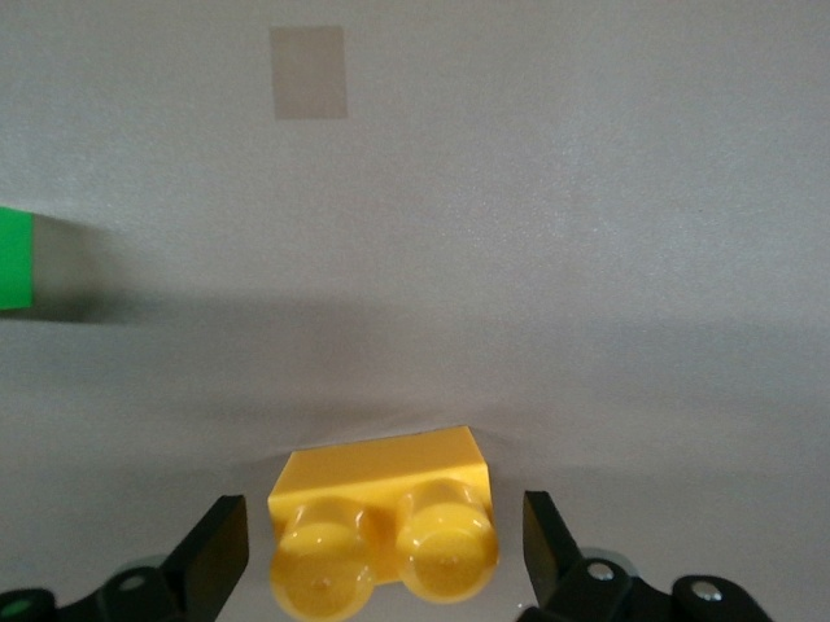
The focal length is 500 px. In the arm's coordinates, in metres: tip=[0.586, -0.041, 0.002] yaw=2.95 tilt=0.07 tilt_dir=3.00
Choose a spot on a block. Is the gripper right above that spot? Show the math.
Block: pixel (383, 518)
Going straight down, the gripper lands at: (387, 506)
Offset right in the image ~ -0.001 m
Offset up in the image ~ 0.008 m, after correcting for the viewing angle (in raw pixels, the point is below the landing spot)
Image right, in the arm's axes = (cos(yaw), sin(yaw)) = (cos(2.95), sin(2.95)) = (-0.982, 0.190)
Image up, in the arm's axes = (-sin(yaw), cos(yaw)) = (-0.190, -0.982)
Move = offset right * image right + offset up * image up = -0.001 * (-0.982, 0.190) + 0.008 * (-0.190, -0.982) = (-0.001, -0.008) m
New position = tip + move = (0.586, -0.041) + (-0.001, -0.008) = (0.585, -0.049) m
Distance to move = sqrt((-0.001)**2 + (-0.008)**2) = 0.008 m
Lined up (within 0.02 m)? 0.008 < 0.02, so yes
